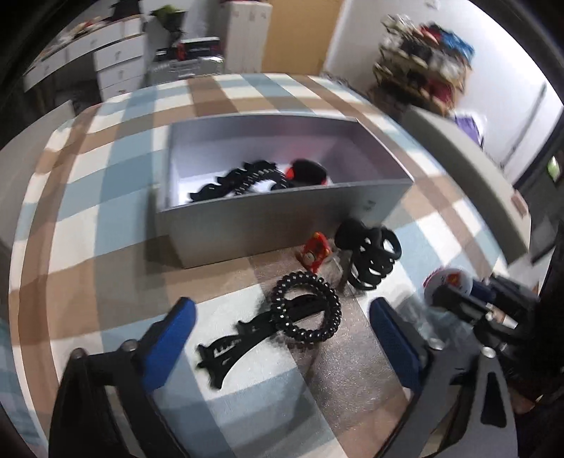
Input: Scanning the photo from top to bottom, do you reach the small red clip seen at (315, 252) after the flat black hair clip seen at (243, 338)?
Output: no
Input: If the photo were flipped upside down, which of the flat black hair clip seen at (243, 338) or the small red clip seen at (315, 252) would end up nearer the bottom edge?
Output: the small red clip
